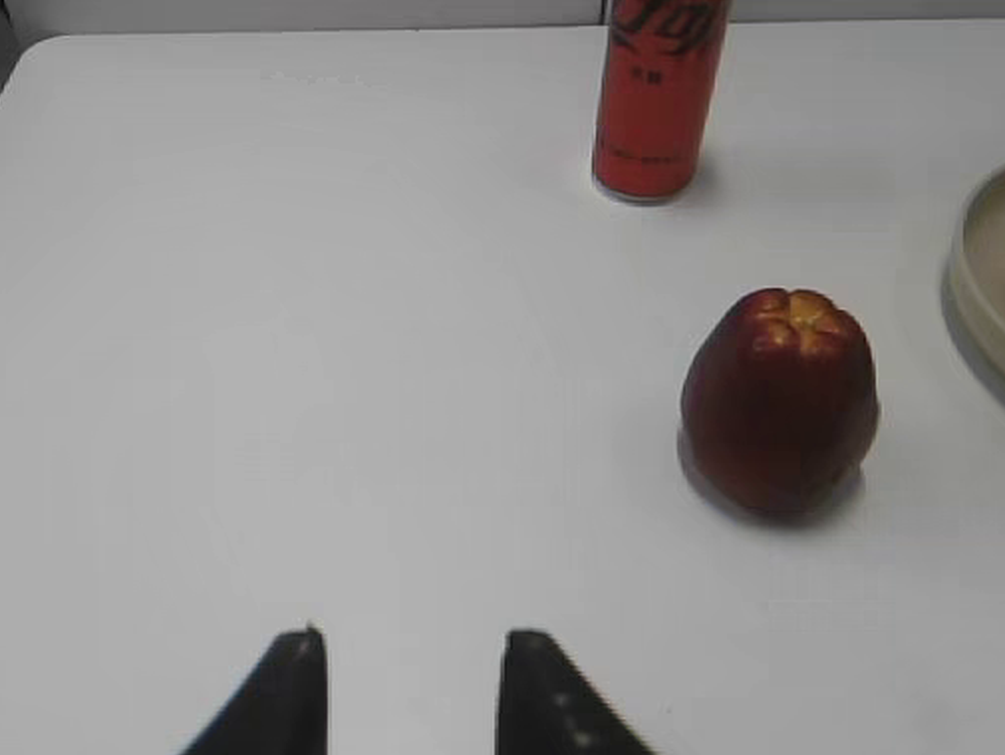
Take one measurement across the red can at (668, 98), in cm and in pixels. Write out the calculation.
True size ≈ 5.2 cm
Opposite edges: (600, 91), (709, 103)
Size in the image = sqrt((709 - 600)^2 + (103 - 91)^2) = 110 px
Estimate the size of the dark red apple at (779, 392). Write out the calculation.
True size ≈ 9.2 cm
Opposite edges: (773, 525), (785, 289)
Size in the image = sqrt((785 - 773)^2 + (525 - 289)^2) = 236 px
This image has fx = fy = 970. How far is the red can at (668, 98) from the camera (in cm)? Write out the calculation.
Distance from the camera = focal length * true size / size in the image = 970 * 5.2 / 110 = 45.9 cm
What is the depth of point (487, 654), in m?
0.35
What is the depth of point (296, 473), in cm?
40.2
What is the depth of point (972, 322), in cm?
42.1
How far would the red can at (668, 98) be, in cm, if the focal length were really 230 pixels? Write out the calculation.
Distance from the camera = focal length * true size / size in the image = 230 * 5.2 / 110 = 10.9 cm
